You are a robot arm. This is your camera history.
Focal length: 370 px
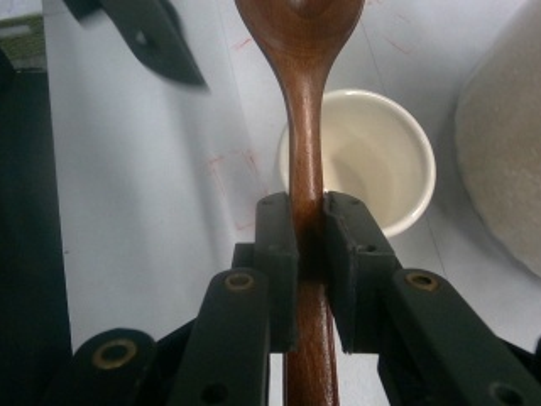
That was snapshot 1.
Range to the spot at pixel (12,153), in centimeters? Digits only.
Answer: 27
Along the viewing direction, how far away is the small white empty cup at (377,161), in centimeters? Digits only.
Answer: 18
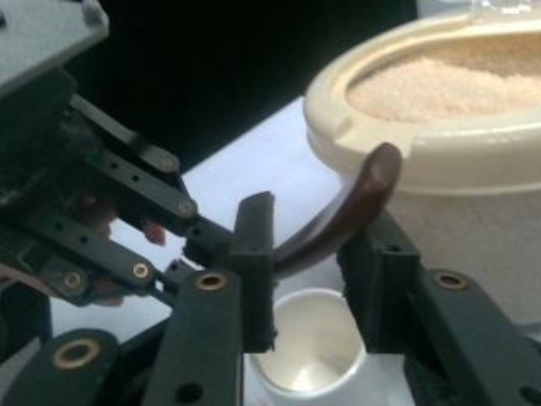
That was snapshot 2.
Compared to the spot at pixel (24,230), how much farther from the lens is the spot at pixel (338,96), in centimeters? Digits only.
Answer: 9
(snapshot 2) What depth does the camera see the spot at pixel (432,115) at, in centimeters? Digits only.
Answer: 17
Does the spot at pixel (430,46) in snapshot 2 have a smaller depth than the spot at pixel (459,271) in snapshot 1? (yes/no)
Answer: no
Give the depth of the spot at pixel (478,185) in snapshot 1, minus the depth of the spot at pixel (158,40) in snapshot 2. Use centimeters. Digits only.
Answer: -91
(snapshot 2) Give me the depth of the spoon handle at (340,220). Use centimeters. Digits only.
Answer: 8
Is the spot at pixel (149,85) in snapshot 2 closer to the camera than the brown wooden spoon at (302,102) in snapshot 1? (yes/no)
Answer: no
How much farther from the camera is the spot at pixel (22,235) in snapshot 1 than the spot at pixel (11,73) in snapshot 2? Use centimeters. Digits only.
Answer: 14
